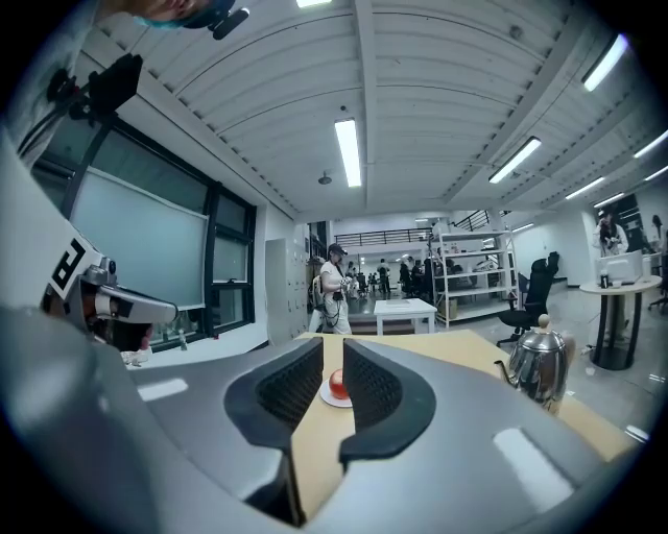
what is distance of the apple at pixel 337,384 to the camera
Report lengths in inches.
13.1 inches
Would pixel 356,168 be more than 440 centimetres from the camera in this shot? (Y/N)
N
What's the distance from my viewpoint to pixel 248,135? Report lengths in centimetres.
147.6 centimetres
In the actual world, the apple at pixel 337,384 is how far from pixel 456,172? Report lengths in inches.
137.3 inches
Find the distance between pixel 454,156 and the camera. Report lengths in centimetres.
184.2 centimetres
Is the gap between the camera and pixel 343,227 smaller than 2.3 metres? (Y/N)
N
